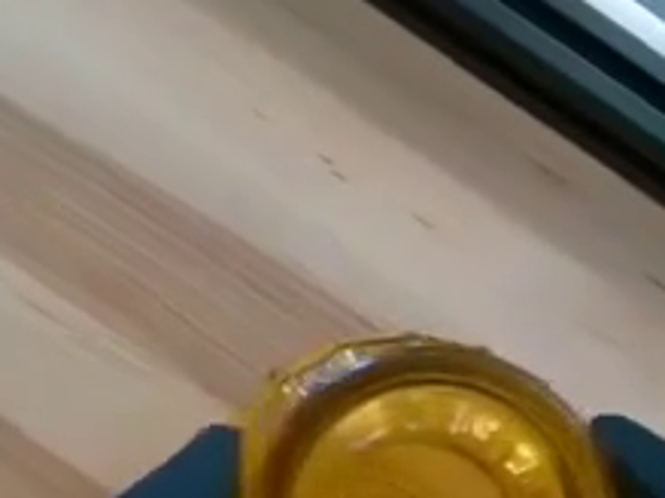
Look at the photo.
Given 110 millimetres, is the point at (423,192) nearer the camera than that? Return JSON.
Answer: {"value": false}
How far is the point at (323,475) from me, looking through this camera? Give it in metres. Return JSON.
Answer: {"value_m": 0.092}
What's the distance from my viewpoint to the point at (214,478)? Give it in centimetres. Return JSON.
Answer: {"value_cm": 8.8}
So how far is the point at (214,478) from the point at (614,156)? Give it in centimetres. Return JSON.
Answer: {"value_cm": 17.0}
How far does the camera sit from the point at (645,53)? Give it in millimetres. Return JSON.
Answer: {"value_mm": 228}
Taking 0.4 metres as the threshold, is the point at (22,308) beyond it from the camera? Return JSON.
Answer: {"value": false}
